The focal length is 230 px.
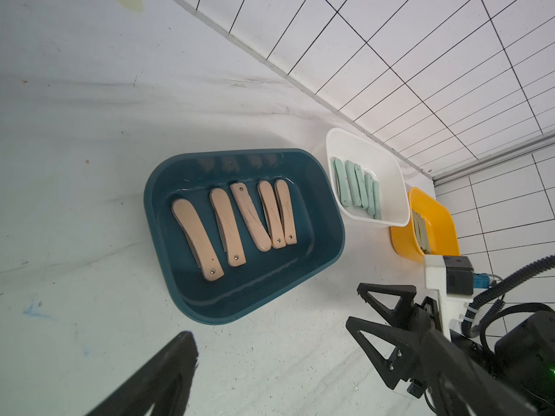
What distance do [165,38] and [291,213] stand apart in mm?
293

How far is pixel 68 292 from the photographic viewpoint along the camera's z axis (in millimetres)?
228

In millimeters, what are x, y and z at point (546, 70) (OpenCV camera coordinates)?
(573, -275, 435)

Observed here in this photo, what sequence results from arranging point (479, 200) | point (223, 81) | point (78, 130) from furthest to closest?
1. point (479, 200)
2. point (223, 81)
3. point (78, 130)

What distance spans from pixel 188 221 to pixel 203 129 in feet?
0.430

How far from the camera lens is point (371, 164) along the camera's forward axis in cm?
53.0

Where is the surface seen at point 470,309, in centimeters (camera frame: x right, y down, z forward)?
(21.4, 10.6, 23.6)

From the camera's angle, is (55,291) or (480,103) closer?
(55,291)

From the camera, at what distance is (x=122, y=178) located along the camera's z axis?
0.274 meters

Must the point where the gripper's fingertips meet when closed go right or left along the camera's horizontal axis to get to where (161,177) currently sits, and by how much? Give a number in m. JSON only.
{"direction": "left", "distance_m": 0.121}

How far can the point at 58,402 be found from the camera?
0.209m

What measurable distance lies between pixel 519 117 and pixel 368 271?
0.574m

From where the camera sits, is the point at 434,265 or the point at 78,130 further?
the point at 78,130

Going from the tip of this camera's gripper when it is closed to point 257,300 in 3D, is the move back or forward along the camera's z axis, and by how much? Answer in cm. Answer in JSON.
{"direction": "forward", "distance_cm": 16.6}

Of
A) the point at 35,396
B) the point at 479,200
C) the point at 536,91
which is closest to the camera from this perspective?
the point at 35,396

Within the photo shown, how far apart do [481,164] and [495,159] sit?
0.124ft

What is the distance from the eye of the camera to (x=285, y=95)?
459mm

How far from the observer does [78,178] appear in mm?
254

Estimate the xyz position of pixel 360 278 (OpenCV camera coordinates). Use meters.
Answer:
(0.164, 0.129, 0.440)

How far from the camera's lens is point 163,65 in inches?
13.25

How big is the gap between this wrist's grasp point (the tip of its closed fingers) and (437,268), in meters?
0.215

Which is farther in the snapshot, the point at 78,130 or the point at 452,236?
the point at 452,236

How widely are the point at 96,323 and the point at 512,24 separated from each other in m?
0.723

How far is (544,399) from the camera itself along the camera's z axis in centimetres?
18.6

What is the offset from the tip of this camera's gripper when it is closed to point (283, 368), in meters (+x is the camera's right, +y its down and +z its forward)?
(-0.002, 0.150, 0.218)

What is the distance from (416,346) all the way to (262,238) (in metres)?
0.214

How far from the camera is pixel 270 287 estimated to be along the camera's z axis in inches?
11.56
